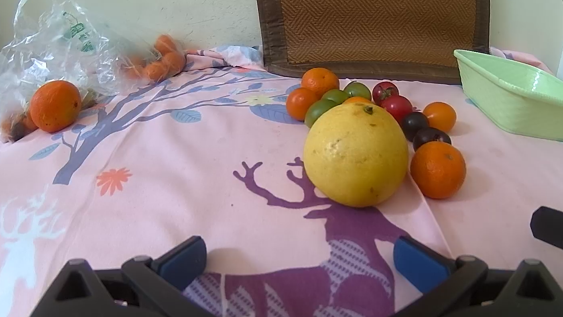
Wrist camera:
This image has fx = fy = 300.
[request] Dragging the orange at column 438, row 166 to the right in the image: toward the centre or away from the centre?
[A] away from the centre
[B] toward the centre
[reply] [A] away from the centre
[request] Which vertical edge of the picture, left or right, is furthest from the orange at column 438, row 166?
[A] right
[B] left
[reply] [B] left
